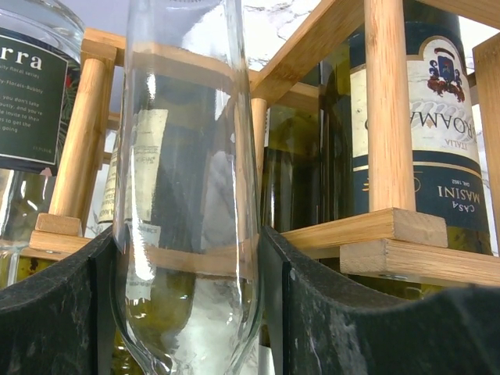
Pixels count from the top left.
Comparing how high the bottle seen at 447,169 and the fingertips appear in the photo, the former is higher.
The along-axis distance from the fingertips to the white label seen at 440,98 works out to 5 cm.
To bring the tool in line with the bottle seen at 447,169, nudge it right.
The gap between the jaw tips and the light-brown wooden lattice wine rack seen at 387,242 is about 8 cm.
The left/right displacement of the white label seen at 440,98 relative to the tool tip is 11 cm right.
